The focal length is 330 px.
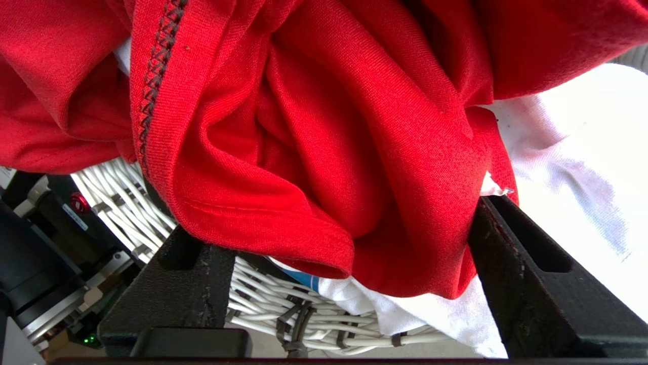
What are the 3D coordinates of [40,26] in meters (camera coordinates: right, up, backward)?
(-0.120, 0.065, -0.139)

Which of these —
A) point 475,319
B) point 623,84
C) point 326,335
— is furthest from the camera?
point 326,335

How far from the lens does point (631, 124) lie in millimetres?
114

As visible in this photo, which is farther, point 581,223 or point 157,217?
point 157,217

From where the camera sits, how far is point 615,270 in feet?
0.412

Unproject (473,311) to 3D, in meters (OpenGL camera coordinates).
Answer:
(0.066, -0.058, -0.148)

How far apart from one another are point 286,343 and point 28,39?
0.211m

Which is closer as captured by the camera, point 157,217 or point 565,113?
point 565,113

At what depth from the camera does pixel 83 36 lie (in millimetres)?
145

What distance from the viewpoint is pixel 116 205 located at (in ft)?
0.824

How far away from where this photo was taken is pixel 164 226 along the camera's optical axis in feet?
0.871

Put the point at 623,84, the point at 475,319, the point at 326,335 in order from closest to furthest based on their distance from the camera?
the point at 623,84 < the point at 475,319 < the point at 326,335

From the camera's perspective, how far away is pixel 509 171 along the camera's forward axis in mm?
126

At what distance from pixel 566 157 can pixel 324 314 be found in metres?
0.176

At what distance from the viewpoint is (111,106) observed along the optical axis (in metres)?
0.178

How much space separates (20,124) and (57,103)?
0.300ft

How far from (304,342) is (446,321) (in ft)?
0.345

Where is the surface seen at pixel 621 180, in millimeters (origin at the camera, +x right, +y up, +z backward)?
(104, 1, -116)

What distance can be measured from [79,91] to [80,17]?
0.124 ft

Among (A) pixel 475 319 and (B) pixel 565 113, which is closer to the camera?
(B) pixel 565 113

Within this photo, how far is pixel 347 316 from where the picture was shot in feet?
0.724

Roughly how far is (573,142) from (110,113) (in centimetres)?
21.5

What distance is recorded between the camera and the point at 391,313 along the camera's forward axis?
0.175 m
